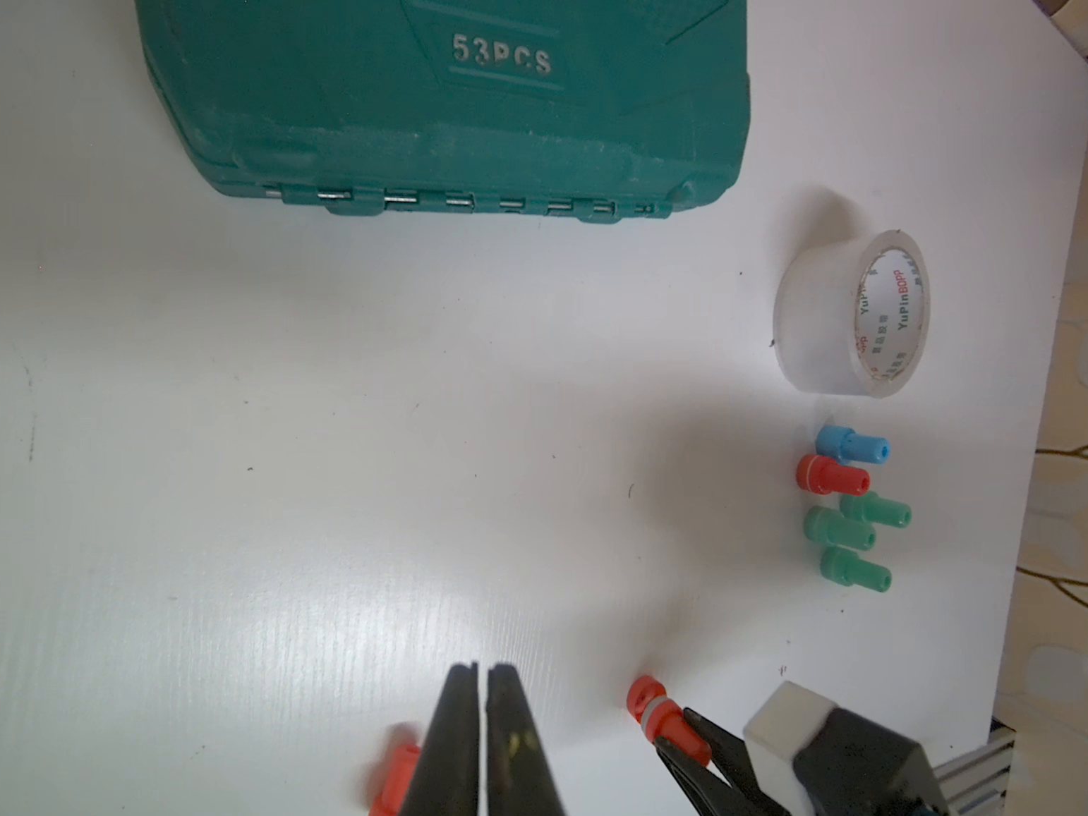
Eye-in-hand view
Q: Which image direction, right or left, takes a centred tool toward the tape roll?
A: right
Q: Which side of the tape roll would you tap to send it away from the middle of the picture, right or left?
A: left
